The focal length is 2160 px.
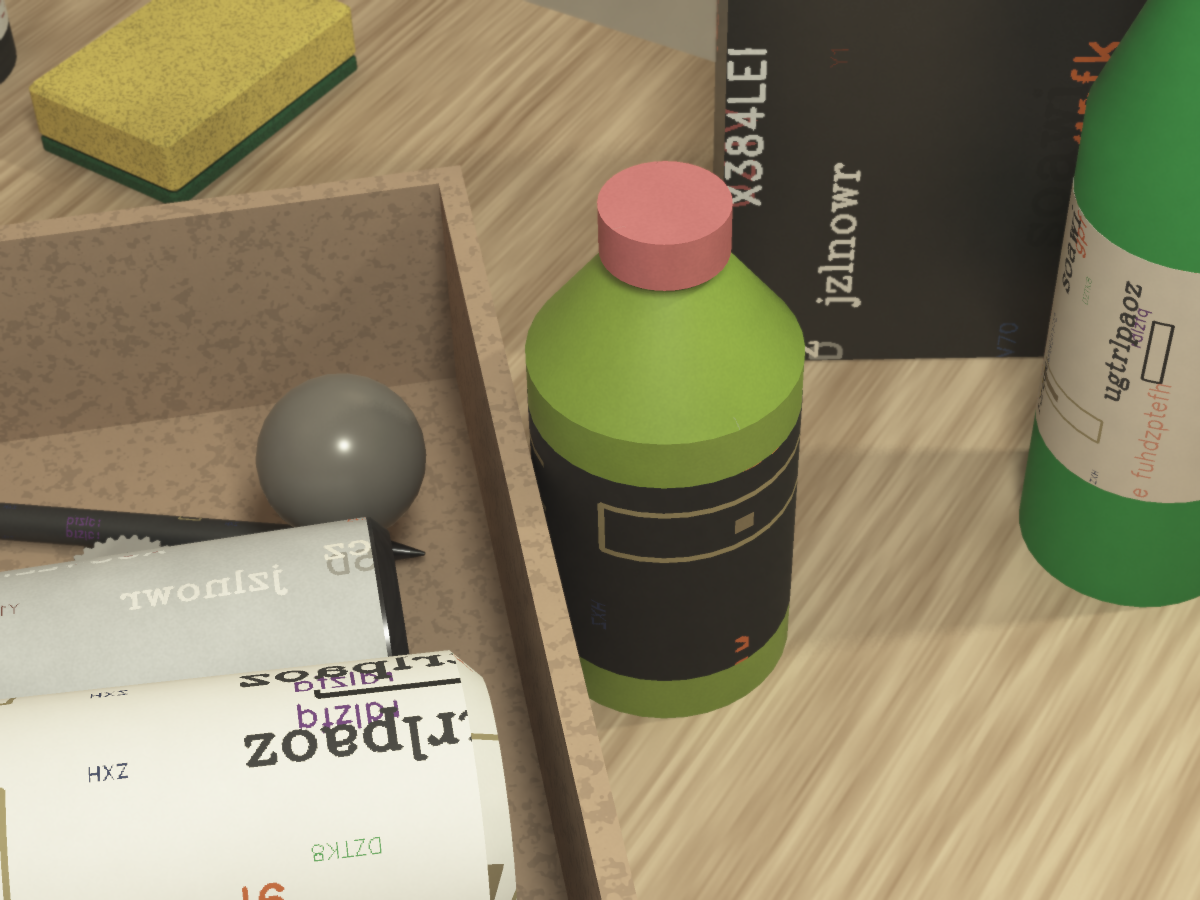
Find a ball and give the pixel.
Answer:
(340,452)

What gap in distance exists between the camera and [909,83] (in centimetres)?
58.0

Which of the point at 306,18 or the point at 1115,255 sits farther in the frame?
the point at 306,18

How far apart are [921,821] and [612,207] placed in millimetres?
171

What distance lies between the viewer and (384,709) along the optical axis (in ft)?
1.439

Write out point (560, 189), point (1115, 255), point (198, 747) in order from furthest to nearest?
1. point (560, 189)
2. point (1115, 255)
3. point (198, 747)

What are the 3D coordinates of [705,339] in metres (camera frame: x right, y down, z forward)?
(0.024, -0.025, 0.484)

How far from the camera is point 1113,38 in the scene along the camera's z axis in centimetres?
57.0

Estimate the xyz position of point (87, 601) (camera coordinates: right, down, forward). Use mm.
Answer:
(-117, 35, 494)

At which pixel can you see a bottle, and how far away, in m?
[668, 449], 0.487 m

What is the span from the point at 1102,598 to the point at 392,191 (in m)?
0.221

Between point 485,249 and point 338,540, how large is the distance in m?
0.204

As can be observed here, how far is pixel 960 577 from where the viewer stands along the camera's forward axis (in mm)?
587

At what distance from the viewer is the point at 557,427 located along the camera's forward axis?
19.61 inches

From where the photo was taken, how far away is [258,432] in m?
0.629

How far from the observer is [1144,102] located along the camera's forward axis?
19.06 inches

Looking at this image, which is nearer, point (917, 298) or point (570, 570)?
point (570, 570)

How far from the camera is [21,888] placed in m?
0.413

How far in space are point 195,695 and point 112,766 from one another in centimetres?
2.5
